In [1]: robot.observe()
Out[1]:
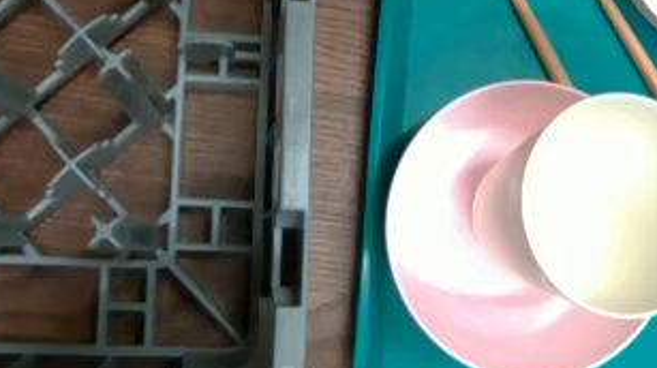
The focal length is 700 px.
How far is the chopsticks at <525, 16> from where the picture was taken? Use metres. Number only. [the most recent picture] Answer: 0.324
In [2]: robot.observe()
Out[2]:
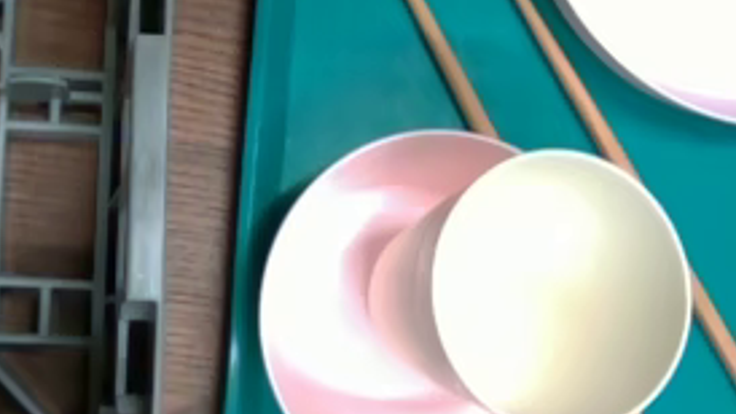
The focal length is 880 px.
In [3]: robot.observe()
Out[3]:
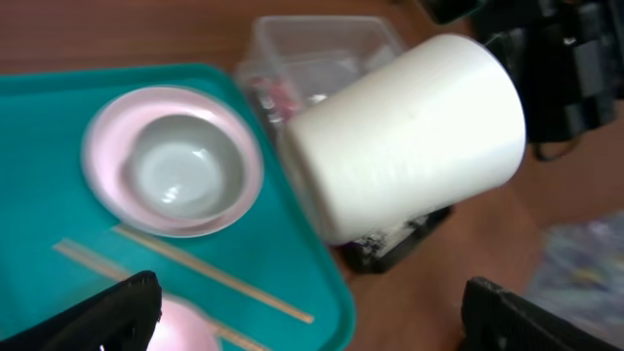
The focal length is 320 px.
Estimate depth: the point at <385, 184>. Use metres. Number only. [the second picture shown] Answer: 0.305
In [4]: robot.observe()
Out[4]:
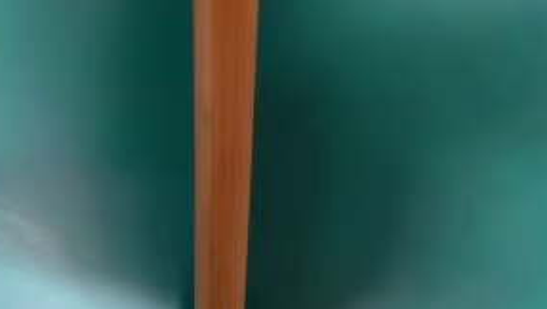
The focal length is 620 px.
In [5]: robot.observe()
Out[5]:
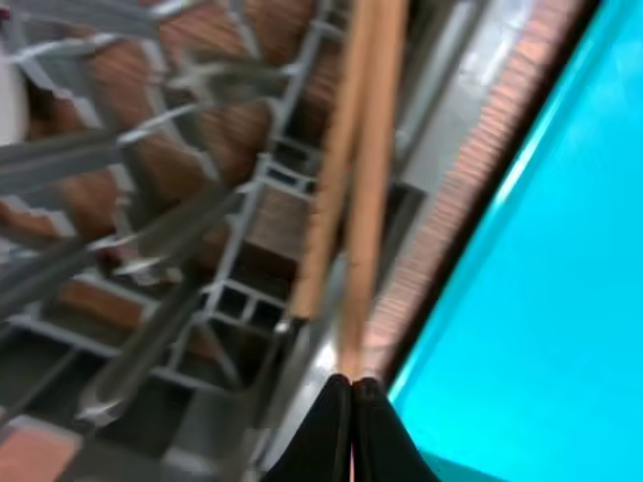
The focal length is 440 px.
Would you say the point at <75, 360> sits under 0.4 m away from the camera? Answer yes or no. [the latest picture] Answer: yes
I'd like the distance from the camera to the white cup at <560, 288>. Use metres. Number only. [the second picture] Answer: 0.259
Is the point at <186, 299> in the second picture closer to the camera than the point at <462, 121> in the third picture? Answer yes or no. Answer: no
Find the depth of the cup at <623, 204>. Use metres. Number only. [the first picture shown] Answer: 0.245
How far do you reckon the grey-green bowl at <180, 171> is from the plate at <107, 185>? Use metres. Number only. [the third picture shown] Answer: 0.075
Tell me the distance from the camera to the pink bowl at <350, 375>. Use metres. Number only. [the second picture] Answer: 0.312
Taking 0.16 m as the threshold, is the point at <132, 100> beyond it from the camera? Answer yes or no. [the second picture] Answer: yes
